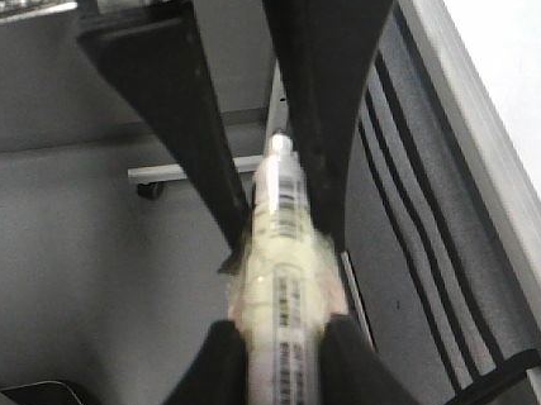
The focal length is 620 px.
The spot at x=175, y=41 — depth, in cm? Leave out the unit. 12.0
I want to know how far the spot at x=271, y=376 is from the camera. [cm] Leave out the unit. 10.0
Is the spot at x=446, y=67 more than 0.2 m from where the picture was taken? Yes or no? Yes.
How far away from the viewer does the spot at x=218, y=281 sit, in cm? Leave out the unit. 120.1
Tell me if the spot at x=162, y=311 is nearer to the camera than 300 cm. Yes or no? Yes.
